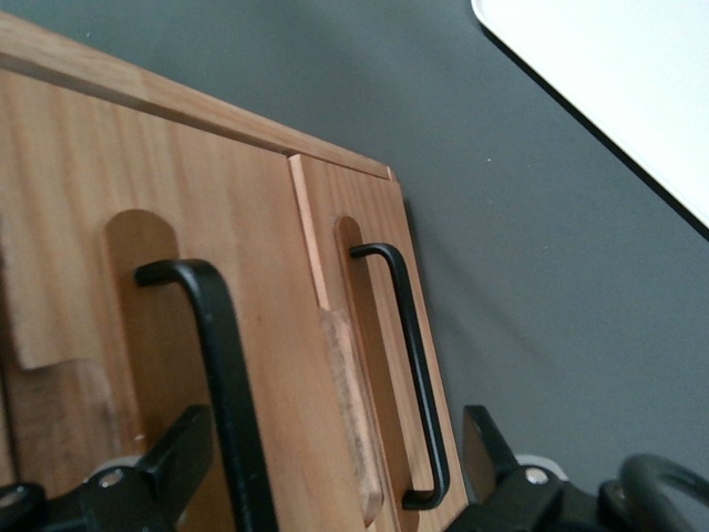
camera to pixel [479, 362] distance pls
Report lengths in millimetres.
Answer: 373 millimetres
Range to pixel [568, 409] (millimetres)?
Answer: 341 millimetres
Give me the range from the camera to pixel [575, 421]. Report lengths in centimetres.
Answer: 33.9 centimetres
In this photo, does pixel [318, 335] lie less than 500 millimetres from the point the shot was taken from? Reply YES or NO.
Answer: YES
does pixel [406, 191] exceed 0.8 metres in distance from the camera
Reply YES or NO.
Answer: NO
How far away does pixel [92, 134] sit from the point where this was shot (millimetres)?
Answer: 147 millimetres
